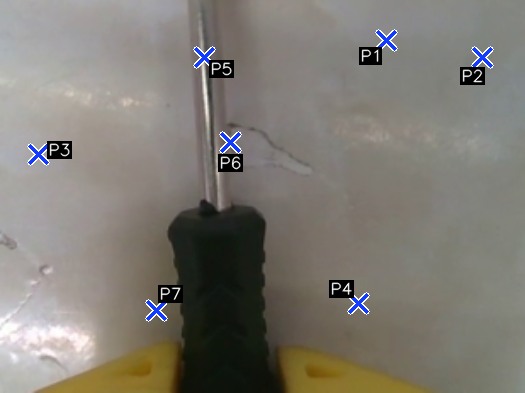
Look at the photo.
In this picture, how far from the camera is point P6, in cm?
8.9 centimetres
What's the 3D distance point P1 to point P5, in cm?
3.1 centimetres
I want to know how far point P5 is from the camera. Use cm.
8.4 centimetres
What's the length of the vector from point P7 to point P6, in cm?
3.4 centimetres
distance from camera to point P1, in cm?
8.7 centimetres
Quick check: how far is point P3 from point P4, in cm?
6.4 centimetres
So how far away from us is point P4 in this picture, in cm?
9.6 centimetres
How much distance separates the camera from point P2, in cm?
8.9 centimetres
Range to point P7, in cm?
9.4 centimetres
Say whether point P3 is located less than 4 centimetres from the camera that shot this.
no
